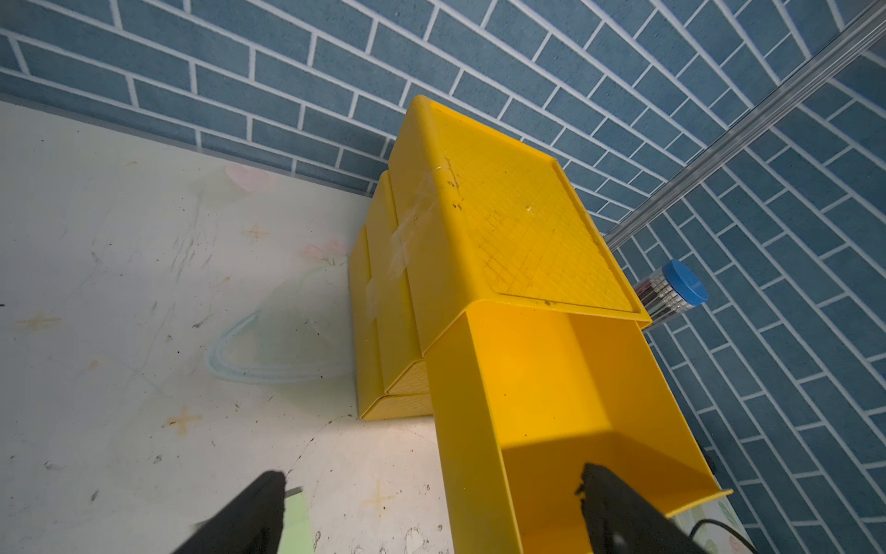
The Euclidean distance from the gripper fingertips to the pale green paper sticky note is 24.0 cm.
